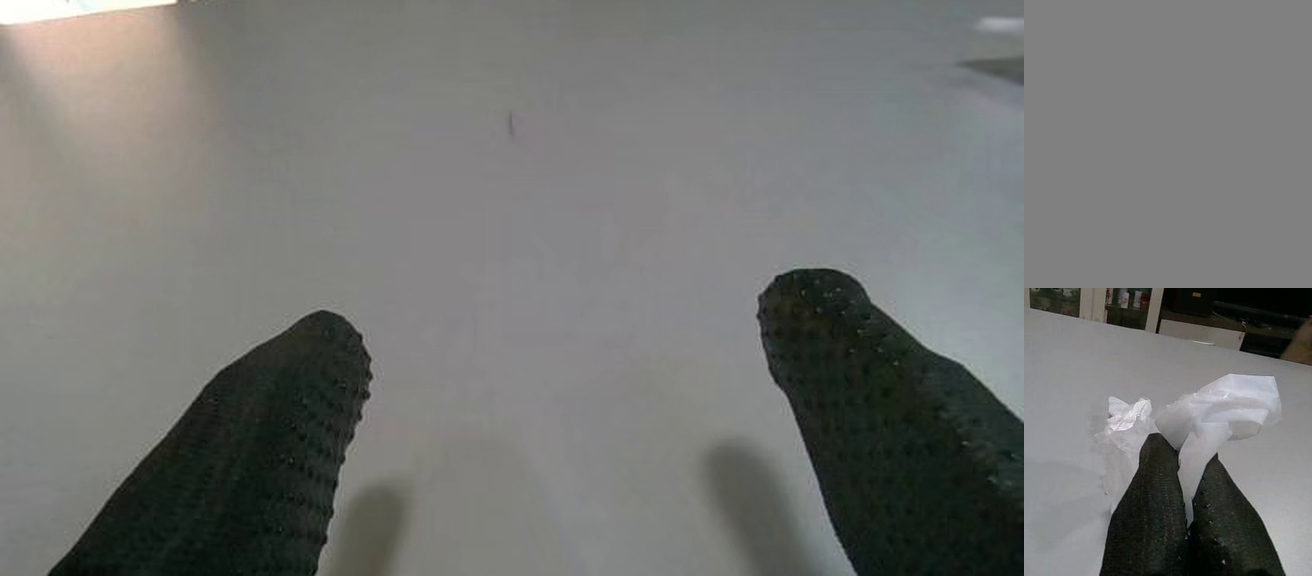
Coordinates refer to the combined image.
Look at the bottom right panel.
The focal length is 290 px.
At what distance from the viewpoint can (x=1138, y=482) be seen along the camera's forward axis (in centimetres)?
6.7

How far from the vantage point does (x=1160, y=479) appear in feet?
0.218

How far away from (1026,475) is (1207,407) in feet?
0.710

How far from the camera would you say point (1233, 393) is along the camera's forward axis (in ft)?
0.297

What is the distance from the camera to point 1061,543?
8.13 inches

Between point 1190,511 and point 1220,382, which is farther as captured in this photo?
point 1220,382

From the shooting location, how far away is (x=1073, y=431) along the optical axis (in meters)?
0.312

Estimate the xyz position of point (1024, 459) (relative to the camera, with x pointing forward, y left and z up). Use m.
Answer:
(0.263, 0.134, -0.026)

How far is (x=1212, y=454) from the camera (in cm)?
7.6

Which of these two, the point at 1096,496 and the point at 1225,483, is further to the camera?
the point at 1096,496

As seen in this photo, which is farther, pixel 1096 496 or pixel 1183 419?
pixel 1096 496

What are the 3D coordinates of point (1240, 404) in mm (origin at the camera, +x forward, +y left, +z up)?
(88, -22, 8)

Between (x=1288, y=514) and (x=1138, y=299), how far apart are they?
1.296m

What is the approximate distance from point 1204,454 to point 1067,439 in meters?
0.251

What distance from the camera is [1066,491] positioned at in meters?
0.244

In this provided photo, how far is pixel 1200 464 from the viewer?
7.2cm

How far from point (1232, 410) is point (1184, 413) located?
0.56 inches
